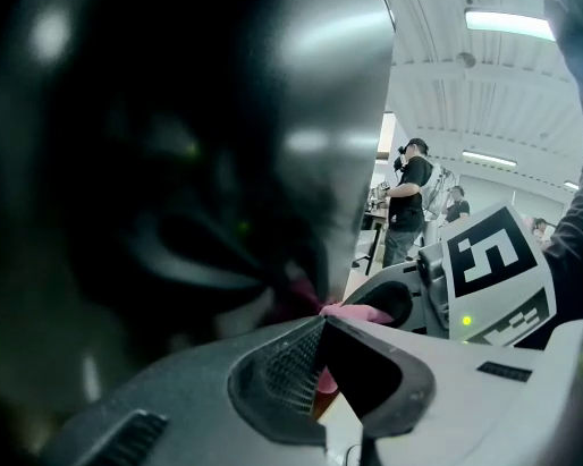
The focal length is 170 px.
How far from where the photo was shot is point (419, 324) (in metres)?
0.108

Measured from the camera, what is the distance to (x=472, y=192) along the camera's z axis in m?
3.225

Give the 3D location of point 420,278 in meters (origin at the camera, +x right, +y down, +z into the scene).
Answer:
(0.116, 0.043, 0.126)

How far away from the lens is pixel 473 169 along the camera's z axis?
9.907 ft

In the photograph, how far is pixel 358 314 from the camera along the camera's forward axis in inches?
5.42

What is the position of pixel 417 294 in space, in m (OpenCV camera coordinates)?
(0.110, 0.056, 0.121)

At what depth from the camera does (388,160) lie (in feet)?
15.869

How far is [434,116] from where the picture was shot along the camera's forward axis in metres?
2.109

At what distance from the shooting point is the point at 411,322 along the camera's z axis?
0.113 metres

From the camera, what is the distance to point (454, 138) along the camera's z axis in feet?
7.544

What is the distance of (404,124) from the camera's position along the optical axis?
2543mm

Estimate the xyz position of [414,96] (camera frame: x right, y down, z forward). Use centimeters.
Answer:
(190.3, -226.9, 189.1)
